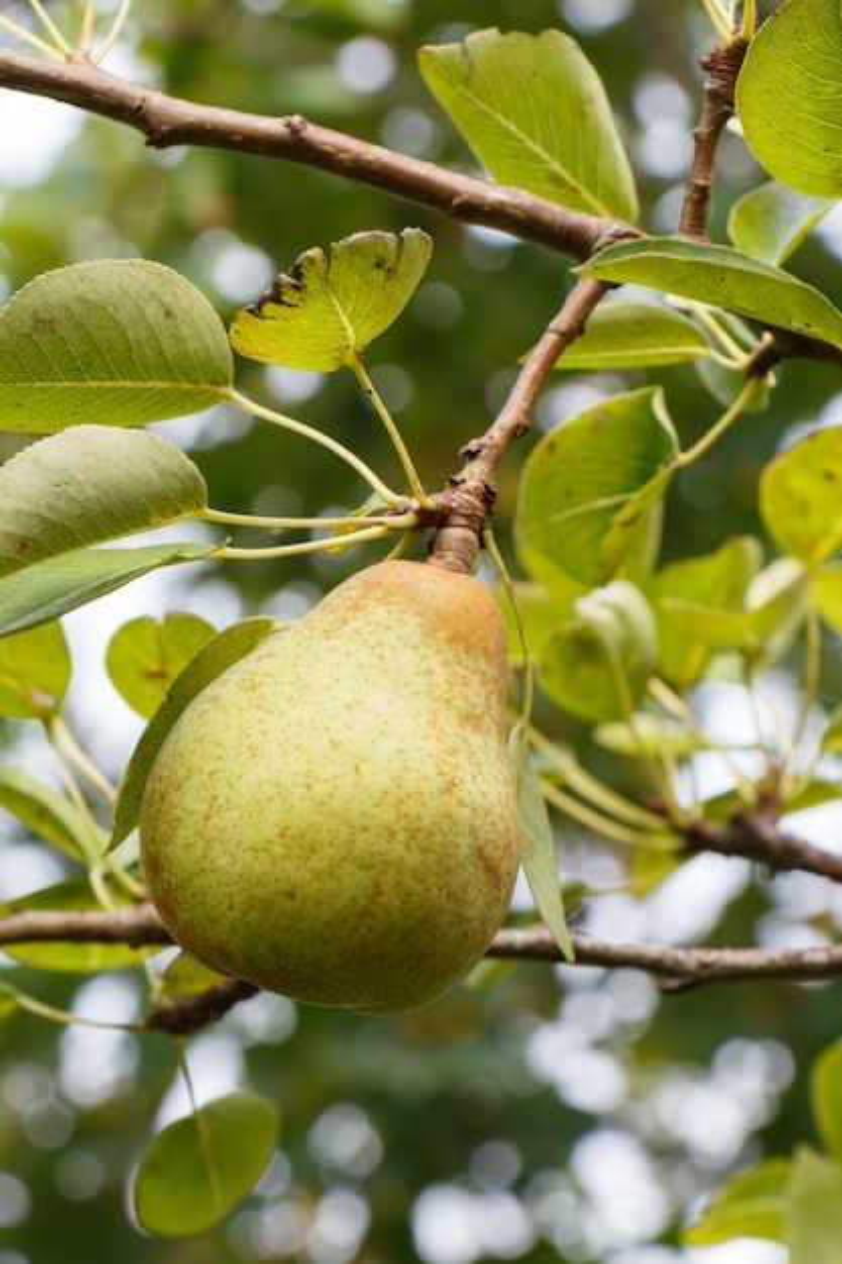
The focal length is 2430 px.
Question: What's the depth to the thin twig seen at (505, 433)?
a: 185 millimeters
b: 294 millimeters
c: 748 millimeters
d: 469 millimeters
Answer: d

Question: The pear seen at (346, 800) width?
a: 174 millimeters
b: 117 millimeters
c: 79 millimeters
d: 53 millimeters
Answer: c

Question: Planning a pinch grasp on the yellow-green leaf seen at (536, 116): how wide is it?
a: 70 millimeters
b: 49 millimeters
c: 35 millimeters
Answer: c

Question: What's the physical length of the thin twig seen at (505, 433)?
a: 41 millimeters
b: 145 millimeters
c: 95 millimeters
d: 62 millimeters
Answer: d

